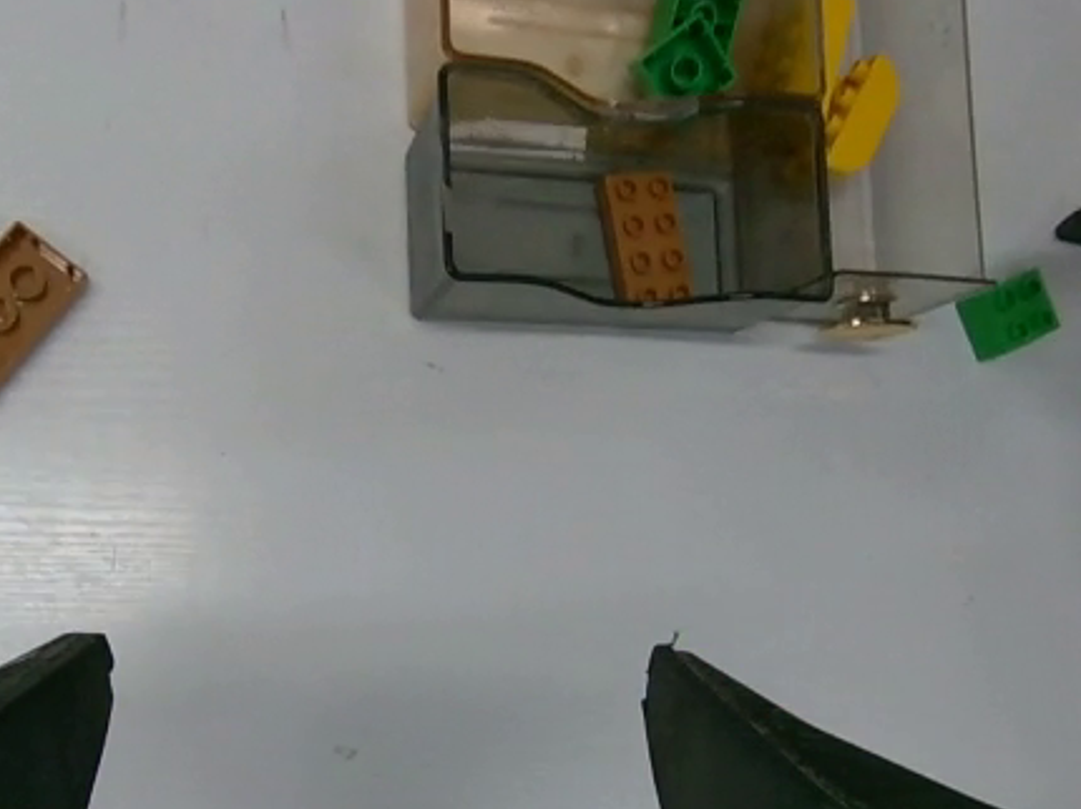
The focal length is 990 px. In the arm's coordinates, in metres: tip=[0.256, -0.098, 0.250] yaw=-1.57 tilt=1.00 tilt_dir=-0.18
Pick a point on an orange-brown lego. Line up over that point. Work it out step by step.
Orange-brown lego: at (18, 292)
Where the gripper would land: (229, 649)
Offset right in the picture ≈ -0.082 m
Offset up in the picture ≈ 0.129 m
Picture right, in the arm's axes = (cos(yaw), sin(yaw)) = (cos(-1.57), sin(-1.57)) = (0.001, -1.000)
Picture up, in the arm's axes = (-sin(yaw), cos(yaw)) = (1.000, 0.001)
Move = offset right · picture right + offset up · picture up = -0.082 · (0.001, -1.000) + 0.129 · (1.000, 0.001) = (0.129, 0.082) m
Target = tip + move = (0.256, -0.098) + (0.129, 0.082) = (0.385, -0.016) m
Length of the move = √(0.129² + 0.082²) = 0.153 m
Lined up before the move (within 0.02 m)? 0.153 ≥ 0.02, so no
